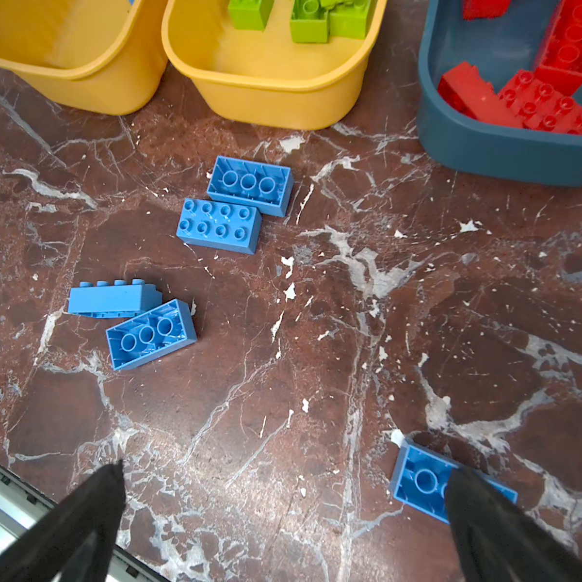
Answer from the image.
Prompt: If the picture were gradually cropped from its right side, which of the lime green lego @ (245, 21) or the studs-up brick @ (103, 299) would survive longer?
Response: The studs-up brick

Prompt: If pixels are streamed from the bottom row upward, does the studs-up brick @ (103, 299) arrive after the blue lego @ (423, 469)?
Response: Yes

Prompt: Would the blue lego @ (423, 469) have to shift right in the image to move horizontally toward the studs-up brick @ (103, 299)?
Response: No

Prompt: If the lime green lego @ (245, 21) were moved halfway toward the blue lego @ (423, 469), would it then be right of the blue lego @ (423, 469) in the camera's view?
Response: No

Prompt: If the camera's view of one object were obstructed by the other after lining them up, which would be getting obstructed, the blue lego @ (423, 469) or the lime green lego @ (245, 21)?
Response: The lime green lego

Prompt: If you faced the camera, which of your ears, left or right, would be farther from the yellow rounded plastic tub @ (84, 49)?
Response: Left

